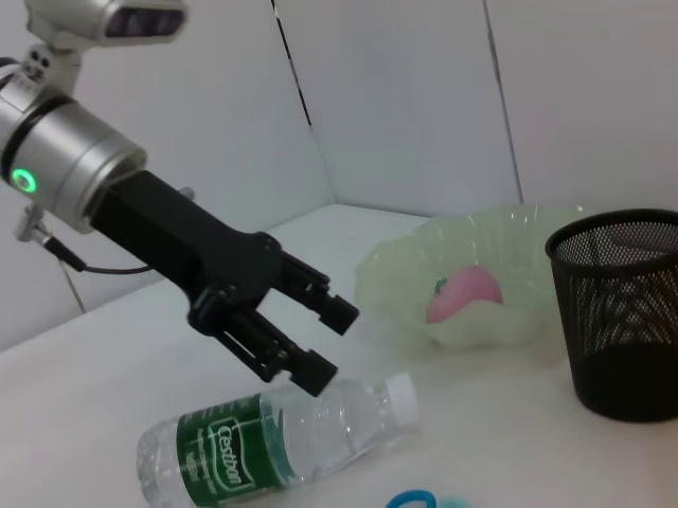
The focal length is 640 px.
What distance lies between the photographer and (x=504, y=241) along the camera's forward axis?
2.016 feet

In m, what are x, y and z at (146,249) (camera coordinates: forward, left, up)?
(0.357, 0.111, 0.003)

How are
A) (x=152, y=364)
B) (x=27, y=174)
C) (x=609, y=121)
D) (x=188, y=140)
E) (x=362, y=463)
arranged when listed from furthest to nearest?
(x=188, y=140) > (x=152, y=364) > (x=609, y=121) > (x=362, y=463) > (x=27, y=174)

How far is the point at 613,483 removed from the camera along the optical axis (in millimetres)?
340

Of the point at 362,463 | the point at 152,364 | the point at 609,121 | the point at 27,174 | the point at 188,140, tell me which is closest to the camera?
the point at 27,174

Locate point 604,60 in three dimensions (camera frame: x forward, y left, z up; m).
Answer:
(0.531, -0.212, 0.160)

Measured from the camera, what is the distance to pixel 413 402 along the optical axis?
0.409 m

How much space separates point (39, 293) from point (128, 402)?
1.066ft

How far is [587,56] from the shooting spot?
1.777 ft

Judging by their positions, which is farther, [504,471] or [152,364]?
[152,364]

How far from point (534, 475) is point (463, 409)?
8.0cm

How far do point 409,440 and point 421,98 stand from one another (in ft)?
1.455

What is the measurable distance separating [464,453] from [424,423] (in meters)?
0.044

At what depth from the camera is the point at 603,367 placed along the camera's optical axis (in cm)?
37.5

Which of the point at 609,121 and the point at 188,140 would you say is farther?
the point at 188,140

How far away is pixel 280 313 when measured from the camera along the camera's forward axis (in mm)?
672

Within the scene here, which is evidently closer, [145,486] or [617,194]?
[145,486]

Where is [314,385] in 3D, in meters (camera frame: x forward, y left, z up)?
(0.368, 0.018, -0.075)

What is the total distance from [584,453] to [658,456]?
38 mm

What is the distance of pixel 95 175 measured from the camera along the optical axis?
0.349 meters

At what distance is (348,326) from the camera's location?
16.38 inches

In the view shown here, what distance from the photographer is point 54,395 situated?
0.635 meters

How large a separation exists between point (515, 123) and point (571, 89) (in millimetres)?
79
